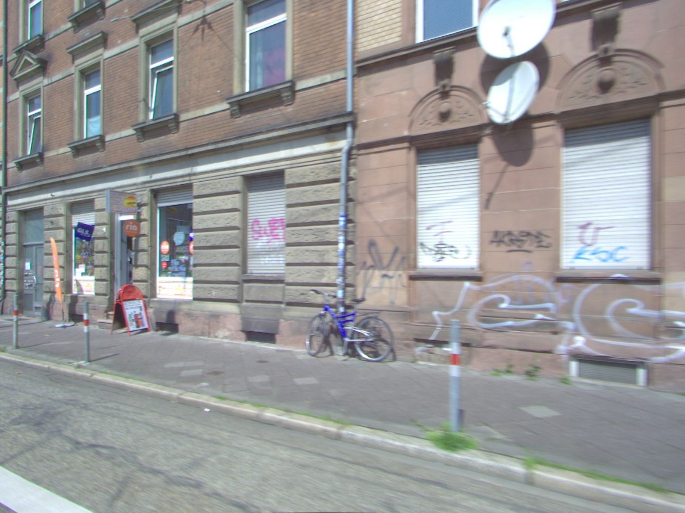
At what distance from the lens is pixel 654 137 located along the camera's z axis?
558 cm

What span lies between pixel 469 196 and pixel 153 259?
7490 mm

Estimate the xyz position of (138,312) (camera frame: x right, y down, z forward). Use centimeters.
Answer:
(-480, 126, 963)

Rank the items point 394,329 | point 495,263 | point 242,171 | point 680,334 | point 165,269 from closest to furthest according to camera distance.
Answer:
point 680,334, point 495,263, point 394,329, point 242,171, point 165,269

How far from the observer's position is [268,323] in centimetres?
807

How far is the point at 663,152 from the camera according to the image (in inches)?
213

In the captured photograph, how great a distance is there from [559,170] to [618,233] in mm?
1103

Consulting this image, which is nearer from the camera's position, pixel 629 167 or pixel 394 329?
pixel 629 167

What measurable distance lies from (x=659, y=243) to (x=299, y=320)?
17.9 ft

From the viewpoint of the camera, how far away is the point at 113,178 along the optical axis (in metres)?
10.8

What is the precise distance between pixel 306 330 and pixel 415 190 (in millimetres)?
3067

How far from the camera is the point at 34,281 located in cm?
1307

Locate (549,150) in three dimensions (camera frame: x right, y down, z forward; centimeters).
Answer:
(286, -141, 598)

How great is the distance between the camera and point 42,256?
42.3 feet

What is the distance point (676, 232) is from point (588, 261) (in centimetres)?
100

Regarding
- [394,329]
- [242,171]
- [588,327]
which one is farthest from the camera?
[242,171]

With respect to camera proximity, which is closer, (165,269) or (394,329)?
(394,329)

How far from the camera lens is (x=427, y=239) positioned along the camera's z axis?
7.01 metres

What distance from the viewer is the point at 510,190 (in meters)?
6.18

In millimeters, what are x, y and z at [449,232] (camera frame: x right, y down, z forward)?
(1713, -362, 6849)

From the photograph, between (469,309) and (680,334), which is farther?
(469,309)

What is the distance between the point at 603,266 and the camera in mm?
5866

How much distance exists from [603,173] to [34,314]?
50.5 feet
